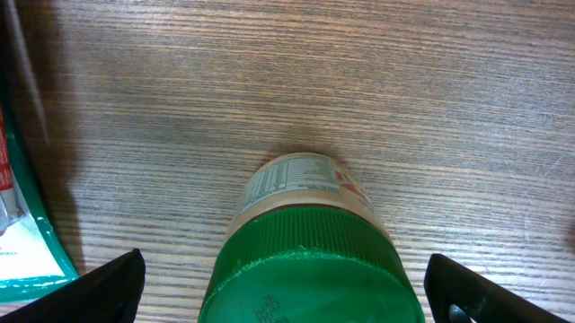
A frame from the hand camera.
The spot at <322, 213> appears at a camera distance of 8.7 cm.
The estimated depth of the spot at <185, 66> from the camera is 13.9 cm.
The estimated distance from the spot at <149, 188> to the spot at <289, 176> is 9.1 cm.
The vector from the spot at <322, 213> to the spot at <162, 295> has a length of 15.3 cm.
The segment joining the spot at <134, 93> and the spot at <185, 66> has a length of 3.0 cm.
